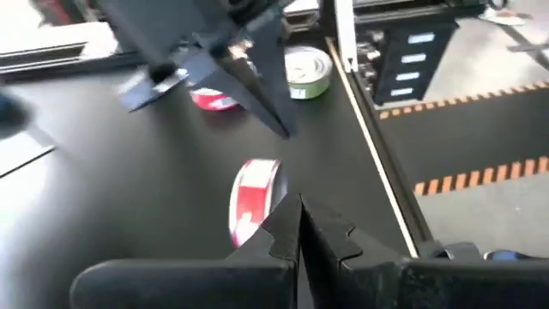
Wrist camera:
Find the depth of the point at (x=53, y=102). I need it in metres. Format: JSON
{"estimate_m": 0.465}
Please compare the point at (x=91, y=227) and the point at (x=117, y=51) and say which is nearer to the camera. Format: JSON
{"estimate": "point at (x=91, y=227)"}
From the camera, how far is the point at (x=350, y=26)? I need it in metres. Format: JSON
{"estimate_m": 0.439}
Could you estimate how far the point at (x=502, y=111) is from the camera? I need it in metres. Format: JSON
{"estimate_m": 1.464}
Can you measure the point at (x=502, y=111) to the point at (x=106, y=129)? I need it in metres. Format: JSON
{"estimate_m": 1.809}
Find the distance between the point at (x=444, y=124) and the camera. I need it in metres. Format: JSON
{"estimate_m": 1.439}
